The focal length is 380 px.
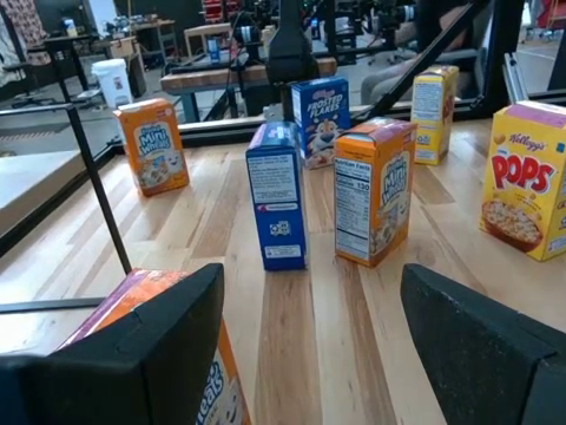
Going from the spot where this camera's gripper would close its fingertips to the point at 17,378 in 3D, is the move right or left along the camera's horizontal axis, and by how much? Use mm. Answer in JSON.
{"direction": "left", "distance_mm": 35}

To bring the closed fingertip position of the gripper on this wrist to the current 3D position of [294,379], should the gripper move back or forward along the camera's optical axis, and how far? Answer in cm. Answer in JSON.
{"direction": "forward", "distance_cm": 15.3}

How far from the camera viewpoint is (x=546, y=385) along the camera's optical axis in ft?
0.18

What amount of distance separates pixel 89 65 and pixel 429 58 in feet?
19.56

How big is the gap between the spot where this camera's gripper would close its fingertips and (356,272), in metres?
0.26

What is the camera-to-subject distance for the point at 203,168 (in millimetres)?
642

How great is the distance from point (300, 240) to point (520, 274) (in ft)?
0.64

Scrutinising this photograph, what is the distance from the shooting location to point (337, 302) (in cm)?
32.4

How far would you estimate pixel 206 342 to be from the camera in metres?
0.09

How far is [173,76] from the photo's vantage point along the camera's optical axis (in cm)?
176.8

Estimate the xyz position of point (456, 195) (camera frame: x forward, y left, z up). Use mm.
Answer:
(468, -214, 21)

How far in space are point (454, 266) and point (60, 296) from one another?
1.242 ft

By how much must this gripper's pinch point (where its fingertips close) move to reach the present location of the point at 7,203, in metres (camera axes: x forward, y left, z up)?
(0.098, 0.161, 0.025)

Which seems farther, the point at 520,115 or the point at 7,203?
the point at 520,115

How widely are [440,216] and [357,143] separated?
6.96 inches

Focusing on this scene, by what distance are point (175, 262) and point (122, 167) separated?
0.36 m

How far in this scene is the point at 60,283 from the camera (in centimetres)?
39.2

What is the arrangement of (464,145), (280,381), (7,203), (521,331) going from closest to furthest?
(521,331) → (7,203) → (280,381) → (464,145)

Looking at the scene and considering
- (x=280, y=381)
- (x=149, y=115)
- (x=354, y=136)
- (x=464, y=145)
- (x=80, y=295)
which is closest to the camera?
(x=280, y=381)

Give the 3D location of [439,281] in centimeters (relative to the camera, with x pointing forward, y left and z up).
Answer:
(9.2, -3.8, -1.7)

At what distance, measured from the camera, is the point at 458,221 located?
0.42m

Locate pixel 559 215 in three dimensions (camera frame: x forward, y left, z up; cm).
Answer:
(32.0, -23.4, -0.2)

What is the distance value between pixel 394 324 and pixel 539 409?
0.25m

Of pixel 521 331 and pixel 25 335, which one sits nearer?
pixel 521 331

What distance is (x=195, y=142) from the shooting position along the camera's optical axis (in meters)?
0.75

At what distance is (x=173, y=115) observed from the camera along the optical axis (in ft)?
1.77

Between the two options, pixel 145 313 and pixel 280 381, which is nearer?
pixel 145 313
